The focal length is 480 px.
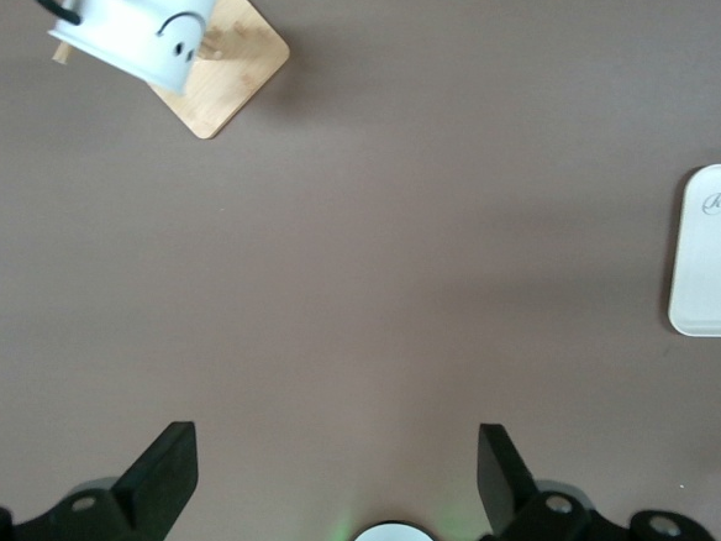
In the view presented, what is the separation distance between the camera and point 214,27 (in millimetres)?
583

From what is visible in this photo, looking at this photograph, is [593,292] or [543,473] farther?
[543,473]

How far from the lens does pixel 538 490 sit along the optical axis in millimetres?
114

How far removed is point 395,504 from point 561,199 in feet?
1.639

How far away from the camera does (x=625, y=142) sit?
22.87 inches

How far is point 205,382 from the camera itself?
0.697 meters

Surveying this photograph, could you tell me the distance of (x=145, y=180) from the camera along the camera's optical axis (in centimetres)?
64.0

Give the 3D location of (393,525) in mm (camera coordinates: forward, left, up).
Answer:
(711, -49, -381)

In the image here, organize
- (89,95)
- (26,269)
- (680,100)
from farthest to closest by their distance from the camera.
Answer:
(26,269)
(89,95)
(680,100)

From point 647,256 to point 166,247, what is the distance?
0.639m

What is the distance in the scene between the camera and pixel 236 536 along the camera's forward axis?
75.2 centimetres

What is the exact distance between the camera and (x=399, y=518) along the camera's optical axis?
2.367 ft

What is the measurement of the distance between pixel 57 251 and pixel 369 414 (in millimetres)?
496

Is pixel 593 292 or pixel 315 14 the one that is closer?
pixel 315 14

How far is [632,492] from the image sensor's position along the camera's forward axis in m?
0.682

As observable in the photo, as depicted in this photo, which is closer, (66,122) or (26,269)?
(66,122)

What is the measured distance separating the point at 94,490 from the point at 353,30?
22.95 inches

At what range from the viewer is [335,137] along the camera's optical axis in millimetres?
608

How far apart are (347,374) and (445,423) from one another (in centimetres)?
15.6

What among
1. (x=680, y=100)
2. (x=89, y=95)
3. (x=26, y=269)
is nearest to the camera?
(x=680, y=100)

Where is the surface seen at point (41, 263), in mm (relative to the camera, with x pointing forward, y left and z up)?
(677, 451, 10)

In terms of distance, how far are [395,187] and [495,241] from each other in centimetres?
14.8

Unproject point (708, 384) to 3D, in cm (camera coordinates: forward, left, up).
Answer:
(63.8, -47.3, -15.5)
